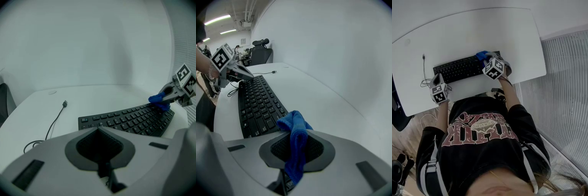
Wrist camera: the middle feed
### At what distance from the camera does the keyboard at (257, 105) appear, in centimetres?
About 15.9 centimetres

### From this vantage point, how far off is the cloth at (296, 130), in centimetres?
About 7.6 centimetres

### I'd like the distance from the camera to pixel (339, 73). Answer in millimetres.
About 272 millimetres

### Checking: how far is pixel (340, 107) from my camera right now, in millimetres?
About 236 millimetres

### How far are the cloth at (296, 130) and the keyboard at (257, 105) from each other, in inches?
About 5.6 inches

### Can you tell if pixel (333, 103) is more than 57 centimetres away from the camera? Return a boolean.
False

